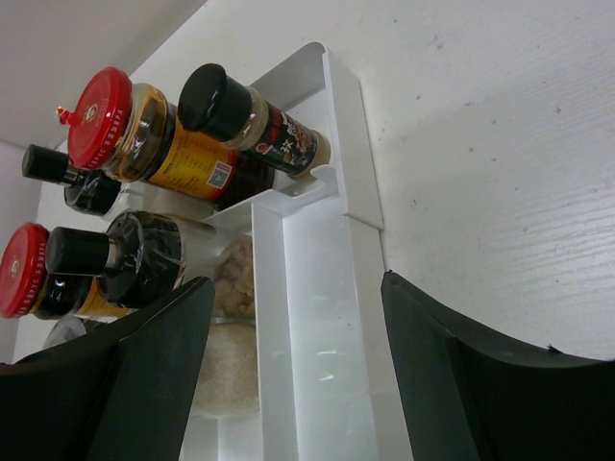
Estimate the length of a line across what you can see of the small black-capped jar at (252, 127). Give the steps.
Physical size ≈ 3.5 cm
Endpoints: (237, 150), (269, 103)
Apparent size = √((269 - 237)² + (150 - 103)²) = 57 px
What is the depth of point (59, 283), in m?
0.248
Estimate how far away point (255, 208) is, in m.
0.274
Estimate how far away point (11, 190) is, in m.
0.751
